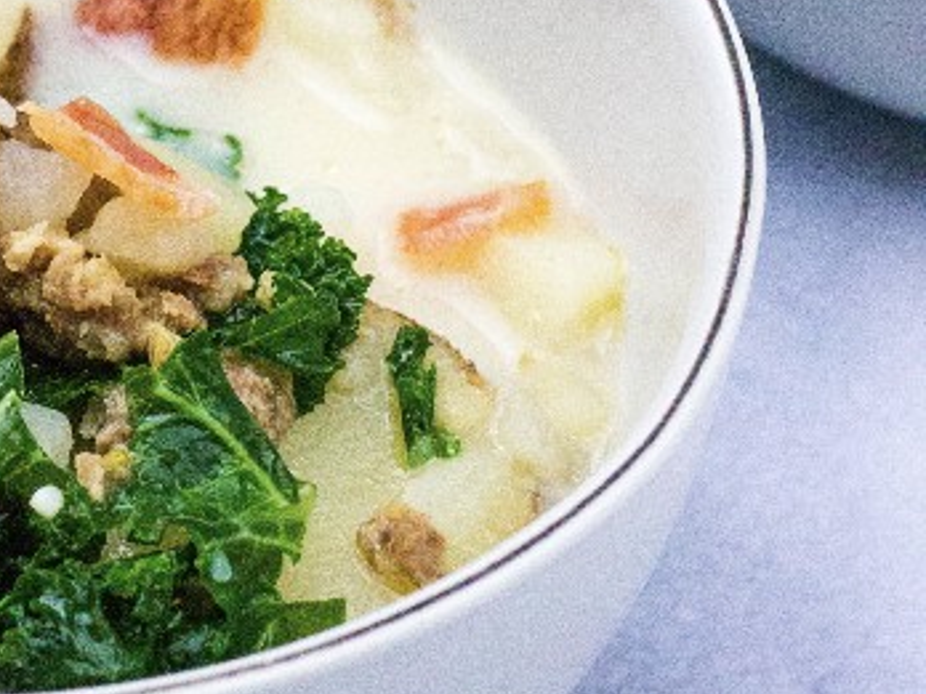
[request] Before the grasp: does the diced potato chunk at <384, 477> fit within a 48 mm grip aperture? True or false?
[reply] True
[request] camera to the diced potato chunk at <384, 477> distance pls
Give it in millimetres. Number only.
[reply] 478
